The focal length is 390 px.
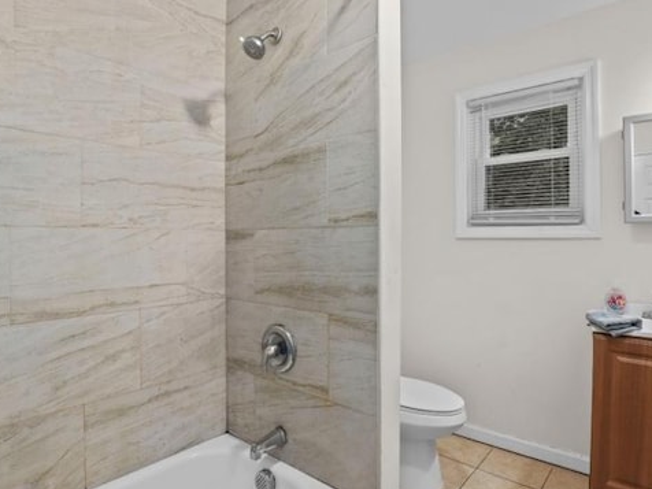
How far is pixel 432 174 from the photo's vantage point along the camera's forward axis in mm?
2694

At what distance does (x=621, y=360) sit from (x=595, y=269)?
1.91ft

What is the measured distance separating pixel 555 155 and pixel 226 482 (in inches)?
93.0

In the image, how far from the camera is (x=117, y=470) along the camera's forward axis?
134 centimetres

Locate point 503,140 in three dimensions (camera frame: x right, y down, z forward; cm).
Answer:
(111, -66, 245)

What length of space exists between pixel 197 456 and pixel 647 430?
1834mm

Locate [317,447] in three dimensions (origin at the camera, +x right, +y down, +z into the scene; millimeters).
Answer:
(-32, 692, 1344)

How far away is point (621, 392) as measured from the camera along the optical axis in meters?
1.72

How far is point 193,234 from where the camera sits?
1.55m

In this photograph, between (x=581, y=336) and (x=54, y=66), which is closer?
(x=54, y=66)

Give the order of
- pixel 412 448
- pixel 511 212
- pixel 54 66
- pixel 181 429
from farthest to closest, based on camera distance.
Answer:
pixel 511 212 → pixel 412 448 → pixel 181 429 → pixel 54 66

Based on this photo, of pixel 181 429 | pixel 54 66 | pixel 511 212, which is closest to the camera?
pixel 54 66

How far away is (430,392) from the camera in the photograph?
2.14 m

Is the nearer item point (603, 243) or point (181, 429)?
point (181, 429)

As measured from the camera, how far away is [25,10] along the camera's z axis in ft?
3.67

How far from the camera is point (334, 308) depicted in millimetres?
1288

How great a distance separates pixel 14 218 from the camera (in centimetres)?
112

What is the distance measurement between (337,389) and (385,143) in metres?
0.80

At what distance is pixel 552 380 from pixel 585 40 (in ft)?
6.24

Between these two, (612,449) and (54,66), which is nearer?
(54,66)

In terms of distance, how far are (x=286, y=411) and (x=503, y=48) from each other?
7.87ft

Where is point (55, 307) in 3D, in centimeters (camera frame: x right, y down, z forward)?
(-84, 19, 120)

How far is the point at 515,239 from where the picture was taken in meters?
2.36
